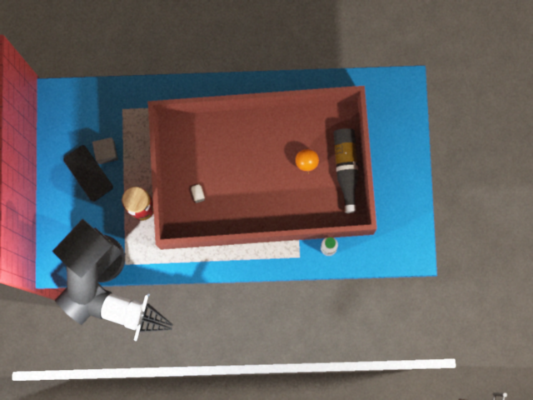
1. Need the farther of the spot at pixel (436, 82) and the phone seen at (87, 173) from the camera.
The spot at pixel (436, 82)
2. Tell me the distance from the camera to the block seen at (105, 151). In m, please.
About 3.03 metres
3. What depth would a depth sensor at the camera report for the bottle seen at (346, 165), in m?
About 3.00 metres
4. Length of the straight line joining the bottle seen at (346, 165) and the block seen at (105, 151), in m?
About 0.68 metres
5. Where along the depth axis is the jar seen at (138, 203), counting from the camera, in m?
About 2.91 metres
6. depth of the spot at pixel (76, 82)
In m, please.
About 3.13 metres
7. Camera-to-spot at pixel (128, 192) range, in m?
About 2.92 metres
